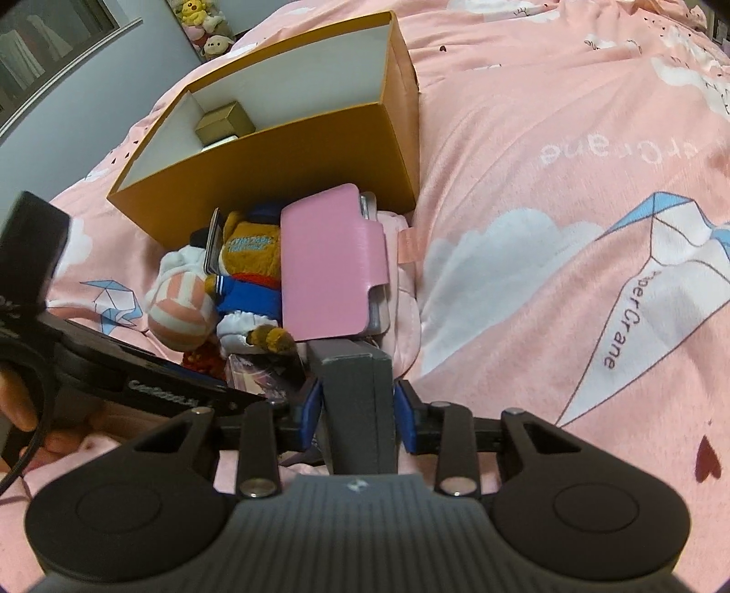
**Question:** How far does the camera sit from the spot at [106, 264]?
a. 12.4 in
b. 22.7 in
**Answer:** a

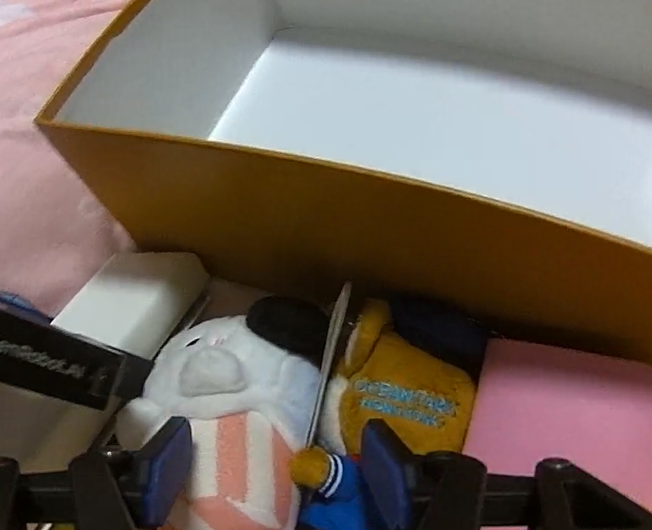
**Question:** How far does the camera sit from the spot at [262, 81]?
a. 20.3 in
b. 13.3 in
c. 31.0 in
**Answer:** b

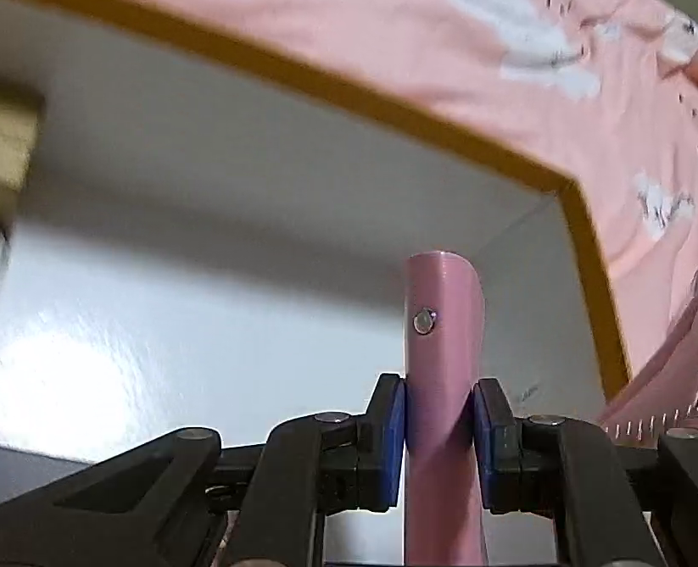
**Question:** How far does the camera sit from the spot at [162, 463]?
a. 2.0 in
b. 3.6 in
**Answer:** b

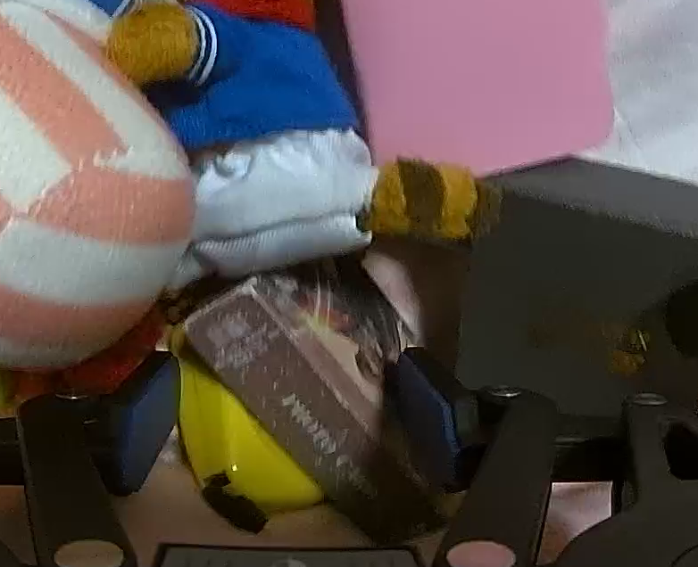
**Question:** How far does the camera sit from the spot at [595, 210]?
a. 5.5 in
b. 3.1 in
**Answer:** a

